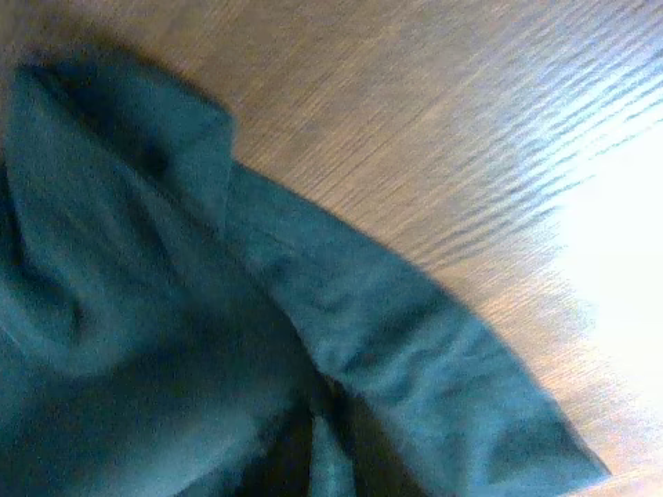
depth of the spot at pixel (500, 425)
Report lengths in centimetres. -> I'd say 24.2 centimeters.
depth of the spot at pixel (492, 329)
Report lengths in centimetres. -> I'd say 21.2 centimeters.
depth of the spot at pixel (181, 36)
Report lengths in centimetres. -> I'd say 15.1 centimeters.
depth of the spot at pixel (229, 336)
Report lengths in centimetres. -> I'd say 21.1 centimeters.
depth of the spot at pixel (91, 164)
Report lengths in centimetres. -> I'd say 17.1 centimeters.
